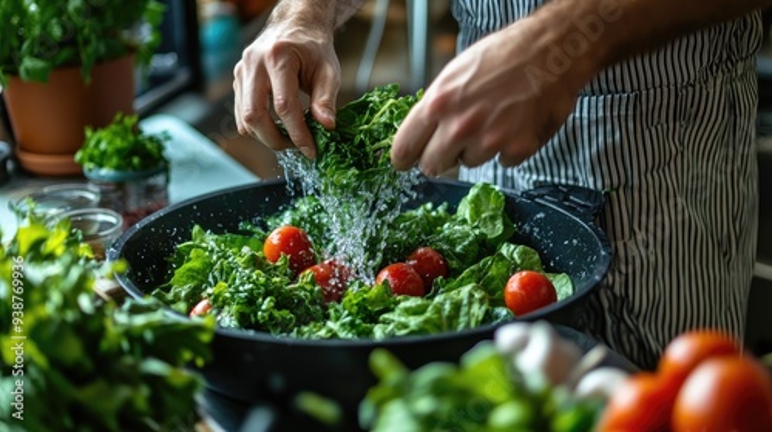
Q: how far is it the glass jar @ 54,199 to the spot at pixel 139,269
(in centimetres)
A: 31.6 centimetres
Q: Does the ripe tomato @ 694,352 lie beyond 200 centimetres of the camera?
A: no
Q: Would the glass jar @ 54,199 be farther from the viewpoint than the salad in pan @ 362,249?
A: yes
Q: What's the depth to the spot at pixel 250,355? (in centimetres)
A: 98.7 centimetres
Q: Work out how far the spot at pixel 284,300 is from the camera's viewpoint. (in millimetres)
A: 1101 millimetres
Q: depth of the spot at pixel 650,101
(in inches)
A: 50.4 inches
